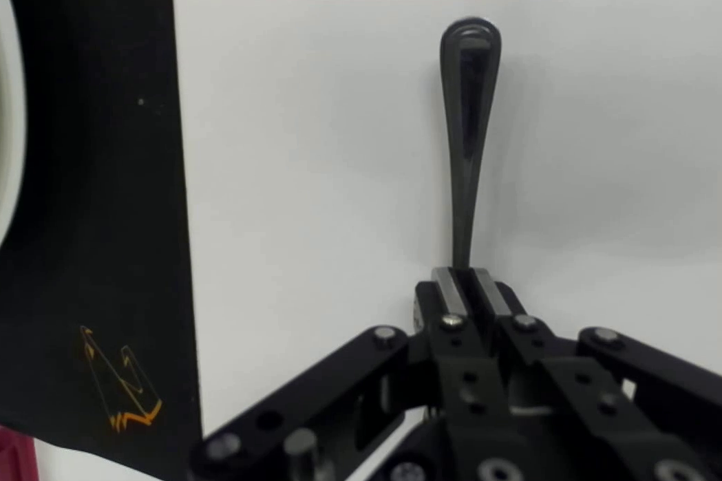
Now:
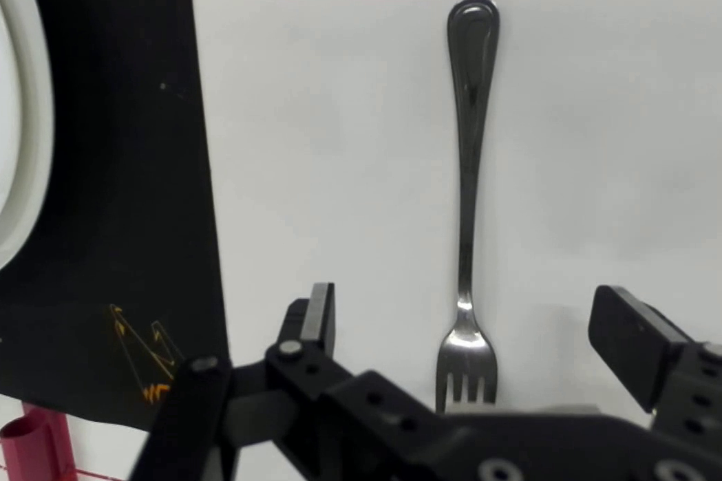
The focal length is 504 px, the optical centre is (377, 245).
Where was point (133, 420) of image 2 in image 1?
[100, 449]
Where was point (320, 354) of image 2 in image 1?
on the gripper
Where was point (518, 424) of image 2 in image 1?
on the gripper
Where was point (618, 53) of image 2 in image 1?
[624, 81]
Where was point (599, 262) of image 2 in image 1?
[598, 310]
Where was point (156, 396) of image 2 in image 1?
[123, 425]
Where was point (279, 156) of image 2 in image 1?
[257, 178]
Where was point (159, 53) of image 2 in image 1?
[139, 64]
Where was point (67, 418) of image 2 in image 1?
[35, 441]
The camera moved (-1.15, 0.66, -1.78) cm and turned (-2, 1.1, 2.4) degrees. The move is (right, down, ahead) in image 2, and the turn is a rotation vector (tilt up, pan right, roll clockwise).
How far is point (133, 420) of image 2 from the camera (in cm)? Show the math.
In image 1: (100, 449)
Lens distortion: small
Corrected for the turn = (100, 449) rotated by (2, -1.1, -2.4) degrees = (100, 442)
Disparity in x = 100 - 133 = -33 px
Pixels from centre = 100 - 377 = -277 px
Depth = (focal length * move right - pixels from centre * move ahead) / disparity = (504 * (-1.15) - (-277) * (-1.78)) / (-33) = (-579.6 - 493.06) / (-33) = -1072.66 / (-33) = 32.5 cm
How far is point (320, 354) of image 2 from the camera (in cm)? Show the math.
In image 1: it moves with the camera, so can't triangulate
Estimated depth ~ 11.6 cm
